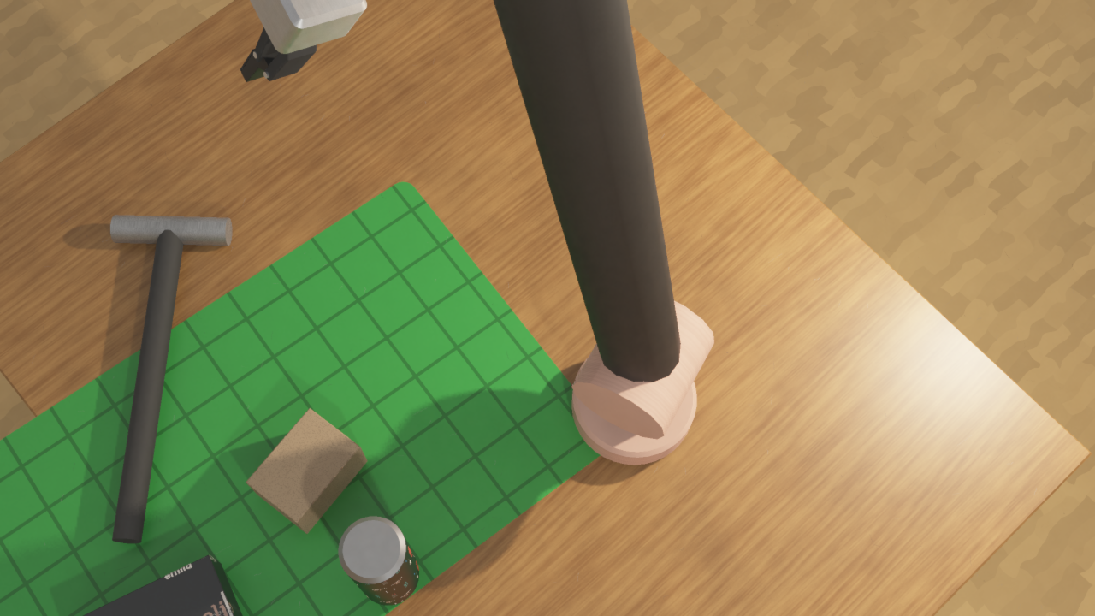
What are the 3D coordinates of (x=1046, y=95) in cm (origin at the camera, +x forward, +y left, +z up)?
(222.3, -90.2, 38.4)

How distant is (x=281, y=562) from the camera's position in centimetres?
109.1

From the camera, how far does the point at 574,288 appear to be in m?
1.19

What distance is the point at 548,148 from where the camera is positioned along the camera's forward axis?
70.1 cm

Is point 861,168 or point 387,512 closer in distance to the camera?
point 387,512

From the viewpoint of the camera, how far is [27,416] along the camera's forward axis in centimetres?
198.4

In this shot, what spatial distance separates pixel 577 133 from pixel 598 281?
0.18 meters

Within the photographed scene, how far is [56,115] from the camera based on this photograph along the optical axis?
7.158ft

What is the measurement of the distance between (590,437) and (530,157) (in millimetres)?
305

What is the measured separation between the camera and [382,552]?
0.96m

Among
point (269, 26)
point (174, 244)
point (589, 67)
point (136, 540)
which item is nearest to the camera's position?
point (589, 67)

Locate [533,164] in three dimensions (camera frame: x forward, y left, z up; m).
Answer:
(1.237, 0.014, 0.144)

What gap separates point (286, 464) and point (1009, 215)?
151.2 cm

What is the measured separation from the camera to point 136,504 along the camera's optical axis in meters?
1.08

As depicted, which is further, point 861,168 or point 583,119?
point 861,168

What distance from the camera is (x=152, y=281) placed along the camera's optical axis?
3.808 feet

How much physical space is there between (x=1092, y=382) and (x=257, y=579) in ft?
4.91
